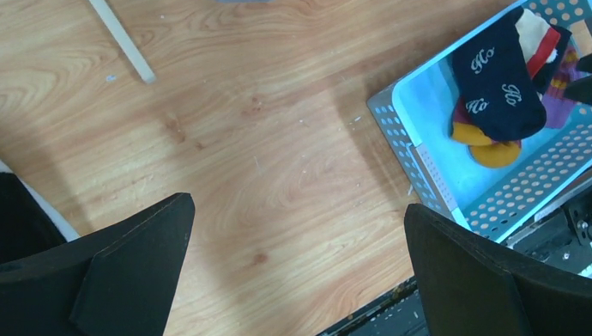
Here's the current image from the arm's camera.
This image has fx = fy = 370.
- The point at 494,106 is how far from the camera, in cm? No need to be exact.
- 43 cm, roughly.
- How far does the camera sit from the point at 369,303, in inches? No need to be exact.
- Maybe 18 in.
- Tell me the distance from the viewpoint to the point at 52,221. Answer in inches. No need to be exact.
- It's 14 in away.
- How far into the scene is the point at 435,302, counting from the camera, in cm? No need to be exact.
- 11 cm from the camera.
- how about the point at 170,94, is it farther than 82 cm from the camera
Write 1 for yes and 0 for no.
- 0
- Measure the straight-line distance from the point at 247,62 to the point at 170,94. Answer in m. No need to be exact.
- Roughly 0.09 m in a straight line.
